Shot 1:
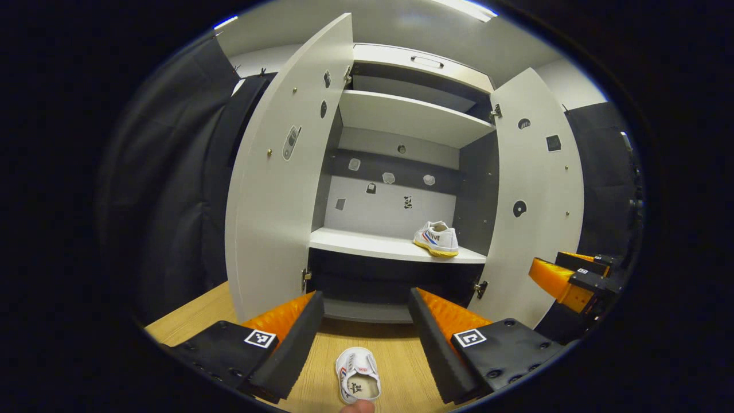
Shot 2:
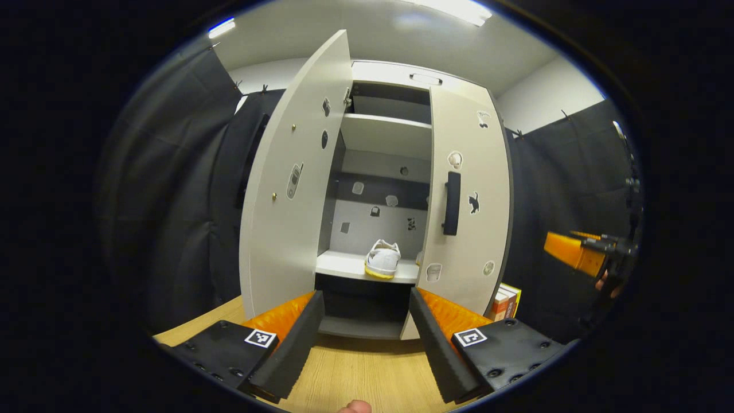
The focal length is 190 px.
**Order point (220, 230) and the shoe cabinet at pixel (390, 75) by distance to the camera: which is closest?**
shoe cabinet at pixel (390, 75)

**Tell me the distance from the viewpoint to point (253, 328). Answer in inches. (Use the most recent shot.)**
2.8

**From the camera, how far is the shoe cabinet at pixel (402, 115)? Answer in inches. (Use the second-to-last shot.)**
19.3

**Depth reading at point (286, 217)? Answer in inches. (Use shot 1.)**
10.0

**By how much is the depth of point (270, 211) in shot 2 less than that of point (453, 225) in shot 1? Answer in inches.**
18.8

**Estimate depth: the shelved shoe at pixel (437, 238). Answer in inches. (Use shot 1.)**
15.8

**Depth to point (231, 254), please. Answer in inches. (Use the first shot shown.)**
5.2

